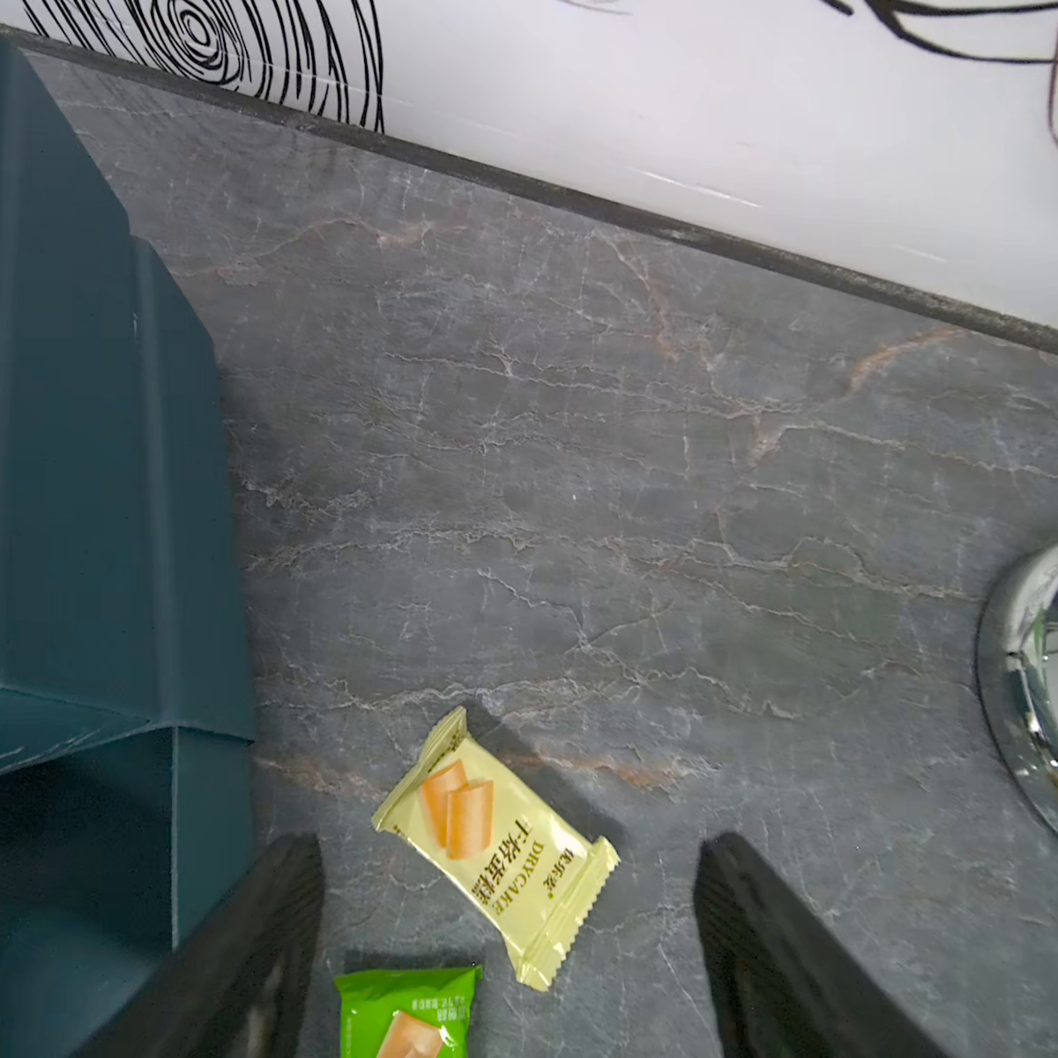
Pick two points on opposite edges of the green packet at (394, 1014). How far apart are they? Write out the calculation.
Physical span ~ 4.5 cm
Opposite edges: (342, 1016), (471, 1012)
Span in the image = sqrt((471 - 342)**2 + (1016 - 1012)**2) = 129 px
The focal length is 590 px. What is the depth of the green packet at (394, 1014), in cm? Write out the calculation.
Distance = focal length * physical span / span in the image = 590 * 4.5 / 129 = 20.6 cm
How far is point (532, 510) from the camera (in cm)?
29.0
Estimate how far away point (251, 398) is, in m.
0.32
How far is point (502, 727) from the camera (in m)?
0.25
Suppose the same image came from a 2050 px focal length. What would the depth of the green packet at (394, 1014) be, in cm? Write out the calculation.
Distance = focal length * physical span / span in the image = 2050 * 4.5 / 129 = 71.5 cm
